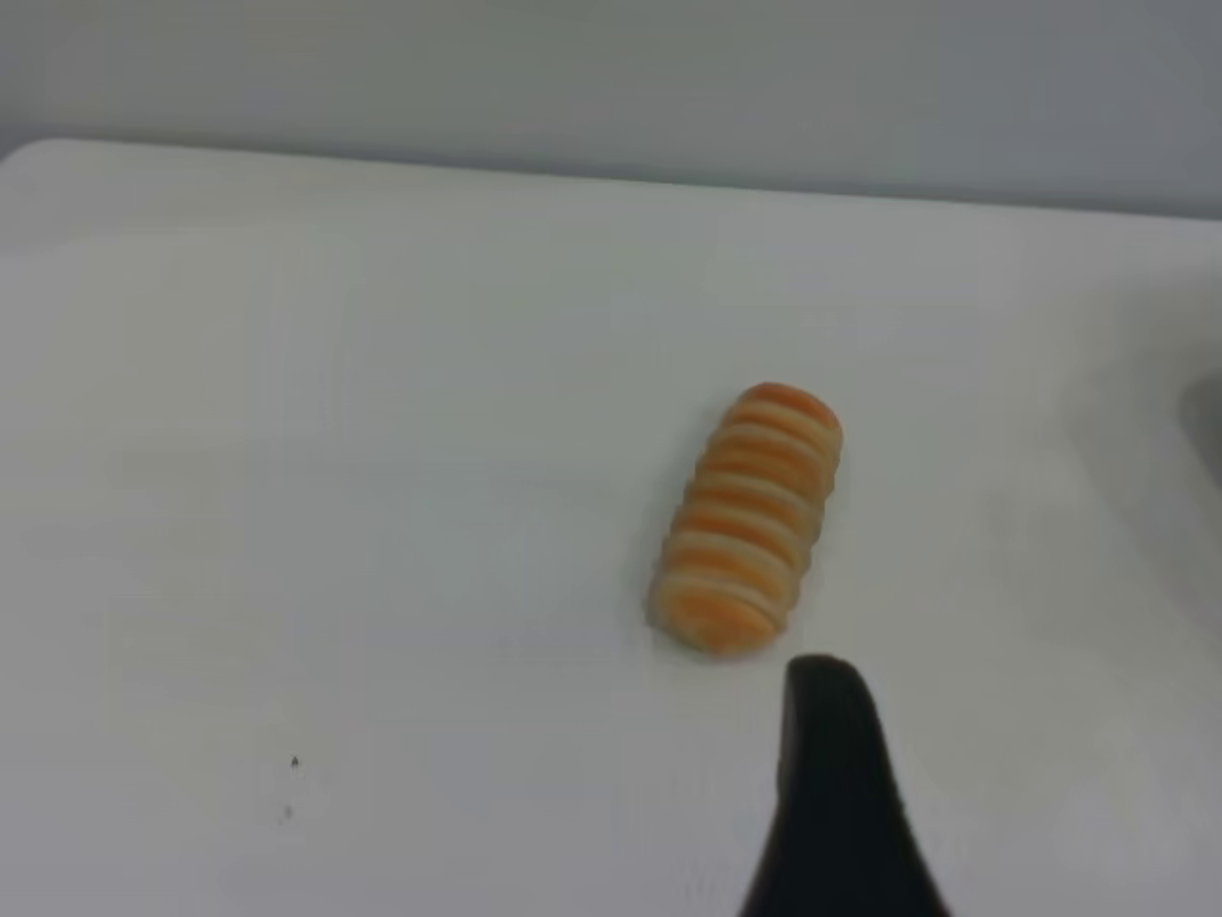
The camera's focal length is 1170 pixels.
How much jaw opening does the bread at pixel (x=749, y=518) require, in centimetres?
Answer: Around 6.3cm across.
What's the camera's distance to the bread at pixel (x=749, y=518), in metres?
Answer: It's roughly 0.519m from the lens.
